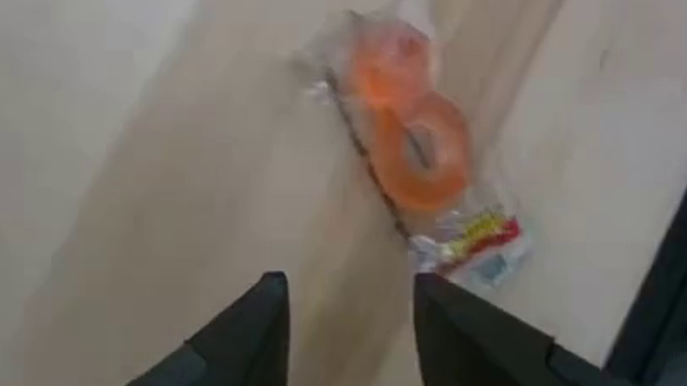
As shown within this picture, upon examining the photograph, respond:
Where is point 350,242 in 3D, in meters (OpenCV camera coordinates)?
(0.001, 0.012, 0.130)

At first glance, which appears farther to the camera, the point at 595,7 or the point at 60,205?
the point at 595,7

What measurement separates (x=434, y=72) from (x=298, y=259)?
2.16 inches

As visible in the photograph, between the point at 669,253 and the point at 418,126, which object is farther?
the point at 669,253

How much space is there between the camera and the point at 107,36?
10.9 centimetres

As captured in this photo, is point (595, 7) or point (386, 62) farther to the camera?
point (595, 7)

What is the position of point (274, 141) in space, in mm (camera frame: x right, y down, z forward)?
(-15, -11, 122)

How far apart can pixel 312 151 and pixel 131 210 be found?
0.136ft

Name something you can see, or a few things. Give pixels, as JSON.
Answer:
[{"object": "clear wrapper", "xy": [410, 143]}]

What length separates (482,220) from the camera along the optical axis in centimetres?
14.2

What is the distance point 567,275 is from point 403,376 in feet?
0.174

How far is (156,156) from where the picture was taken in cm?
11.4

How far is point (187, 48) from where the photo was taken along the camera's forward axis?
114mm

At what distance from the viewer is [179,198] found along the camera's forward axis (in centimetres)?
11.6

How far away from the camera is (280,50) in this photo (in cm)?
12.2

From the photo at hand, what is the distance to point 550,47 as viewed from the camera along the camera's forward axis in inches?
5.77

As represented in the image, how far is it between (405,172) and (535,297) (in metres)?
0.051

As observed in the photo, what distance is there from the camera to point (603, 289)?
0.517ft
